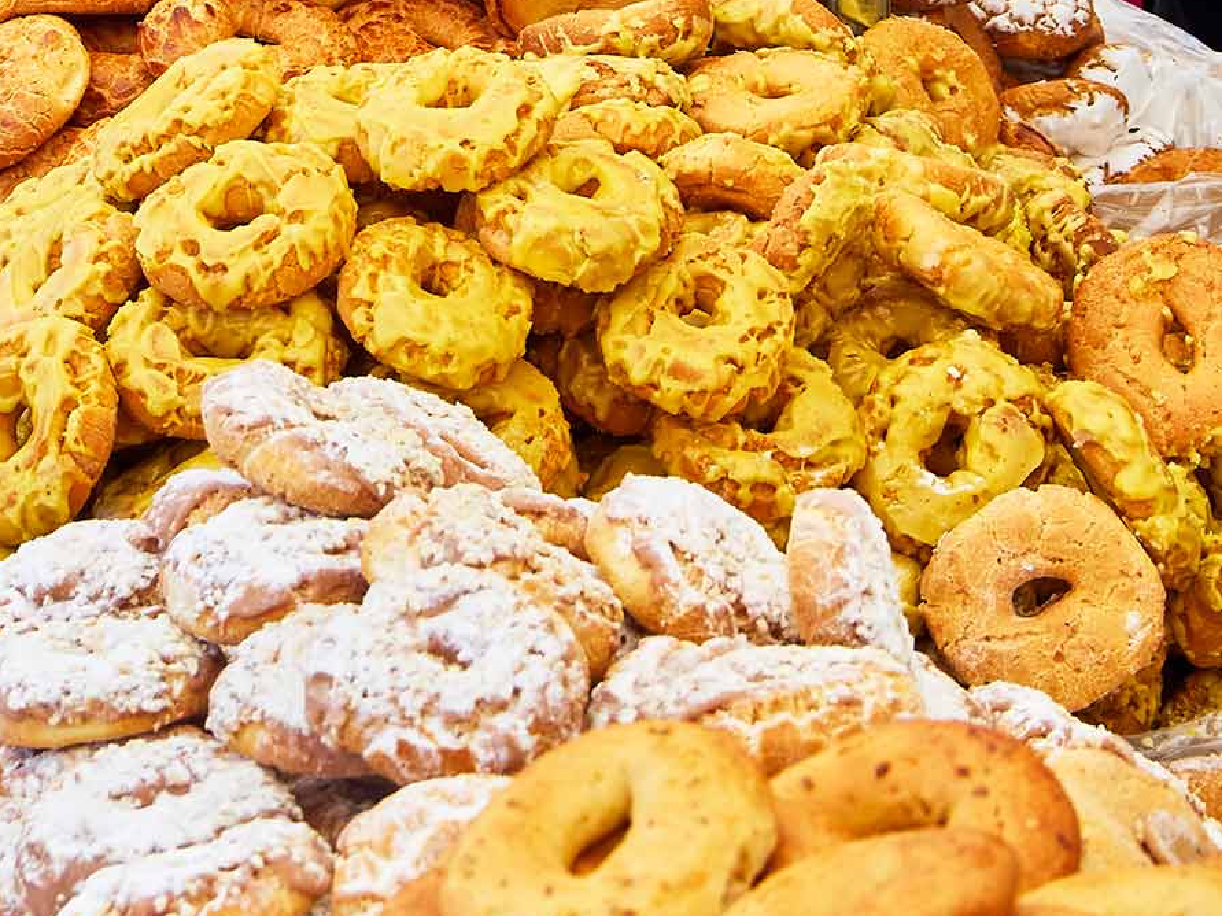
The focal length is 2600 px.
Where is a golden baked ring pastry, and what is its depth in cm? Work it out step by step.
Position in the image: (1036, 619)
Endpoints: (925, 568), (1166, 628)
Span in the image = sqrt((1166 - 925)**2 + (628 - 568)**2) = 248 px
True span ~ 8.5 cm
Depth = focal length * true span / span in the image = 2600 * 8.5 / 248 = 89.1 cm
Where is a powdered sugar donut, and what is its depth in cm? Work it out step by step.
Position in the image: (757, 693)
Endpoints: (597, 689), (920, 700)
Span in the image = sqrt((920 - 597)**2 + (700 - 689)**2) = 323 px
True span ~ 8.5 cm
Depth = focal length * true span / span in the image = 2600 * 8.5 / 323 = 68.4 cm
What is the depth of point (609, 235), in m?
0.92
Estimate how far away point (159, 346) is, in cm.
93.8
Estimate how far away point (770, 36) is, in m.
1.11
